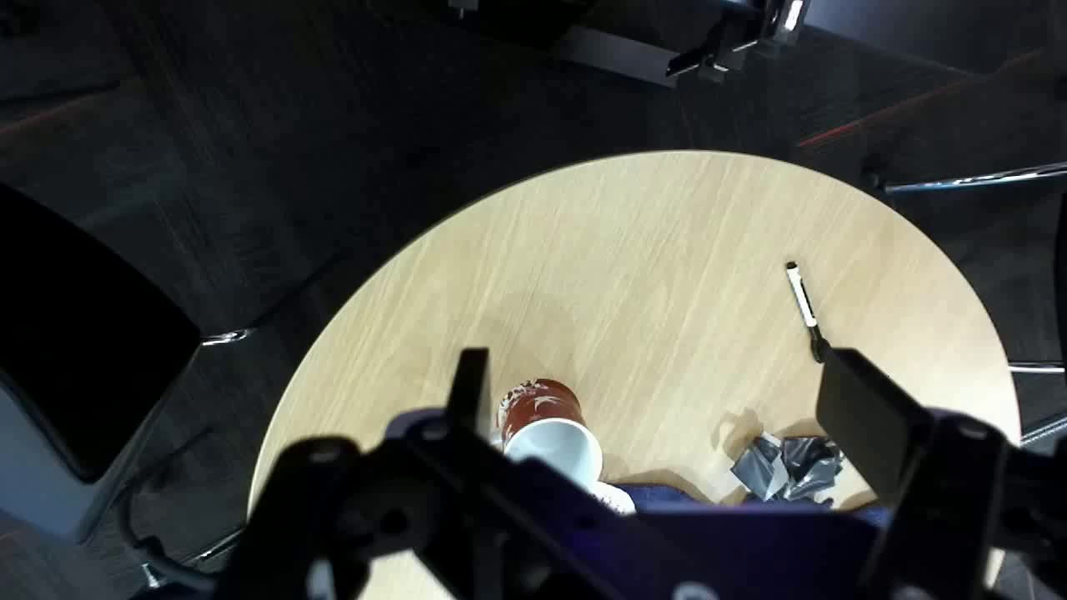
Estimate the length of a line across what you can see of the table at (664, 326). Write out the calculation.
Actual size ≈ 72.9 cm
Opposite edges: (328, 323), (995, 329)
Apparent size = sqrt((995 - 328)^2 + (329 - 323)^2) = 667 px
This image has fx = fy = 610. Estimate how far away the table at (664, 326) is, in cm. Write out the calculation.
Depth = focal length * actual size / apparent size = 610 * 72.9 / 667 = 66.7 cm
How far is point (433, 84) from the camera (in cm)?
125.3
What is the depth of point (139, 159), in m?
1.23
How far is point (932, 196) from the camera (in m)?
1.47
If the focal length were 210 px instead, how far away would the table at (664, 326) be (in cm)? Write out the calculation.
Depth = focal length * actual size / apparent size = 210 * 72.9 / 667 = 23.0 cm
